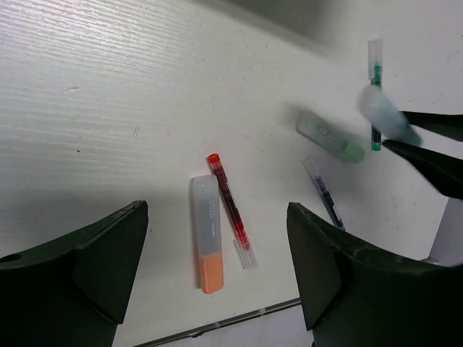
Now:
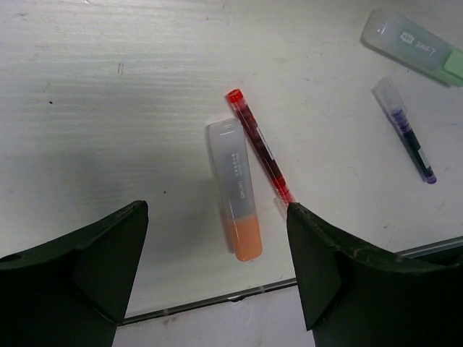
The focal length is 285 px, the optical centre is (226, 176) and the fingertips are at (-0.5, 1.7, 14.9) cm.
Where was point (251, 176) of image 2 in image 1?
[220, 219]
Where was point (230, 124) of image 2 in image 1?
[209, 178]
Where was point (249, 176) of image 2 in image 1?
[219, 219]
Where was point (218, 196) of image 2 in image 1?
[192, 236]
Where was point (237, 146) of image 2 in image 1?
[213, 195]
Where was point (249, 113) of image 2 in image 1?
[222, 172]
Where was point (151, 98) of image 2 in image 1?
[154, 155]
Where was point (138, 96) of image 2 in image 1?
[145, 152]
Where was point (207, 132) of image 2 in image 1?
[190, 183]
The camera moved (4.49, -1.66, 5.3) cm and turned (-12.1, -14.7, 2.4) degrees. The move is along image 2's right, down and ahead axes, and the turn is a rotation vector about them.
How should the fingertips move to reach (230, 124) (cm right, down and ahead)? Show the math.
In image 1: (209, 178)
Lens distortion: small
Without the rotation = (209, 178) rotated by (12.1, 14.7, -2.4) degrees = (282, 115)
Disparity in x = 282 - 230 = 52 px
Pixels from centre = 282 - 226 = 56 px
Depth = (focal length · move right - pixels from centre · move ahead) / disparity = (285 · 4.49 - 56 · 5.3) / 52 = (1279.65 - 296.8) / 52 = 982.85 / 52 = 18.9 cm
Right of the camera = (x - centre x) · depth / focal length = (230 - 226) · 18.9 / 285 = 0.3 cm
Down from the camera = (y - centre y) · depth / focal length = (124 - 176) · 18.9 / 285 = -3.4 cm
Offset = (right, down, depth) - fingertips = (0.3, -3.4, 18.9) - (-0.5, 1.7, 14.9) = (0.8, -5.1, 4.0) cm
If I closed now, would that point be between the fingertips? no
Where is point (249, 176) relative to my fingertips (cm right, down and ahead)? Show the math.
In image 1: (219, 219)
Lens distortion: small
Without the rotation = (219, 219) rotated by (12.1, 14.7, -2.4) degrees = (294, 157)
Disparity in x = 294 - 249 = 45 px
Pixels from centre = 294 - 226 = 68 px
Depth = (focal length · move right - pixels from centre · move ahead) / disparity = (285 · 4.49 - 68 · 5.3) / 45 = (1279.65 - 360.4) / 45 = 919.25 / 45 = 20.4 cm
Right of the camera = (x - centre x) · depth / focal length = (249 - 226) · 20.4 / 285 = 1.6 cm
Down from the camera = (y - centre y) · depth / focal length = (176 - 176) · 20.4 / 285 = 0.0 cm
Offset = (right, down, depth) - fingertips = (1.6, 0.0, 20.4) - (-0.5, 1.7, 14.9) = (2.1, -1.7, 5.5) cm
If I closed now, would that point be between the fingertips? no
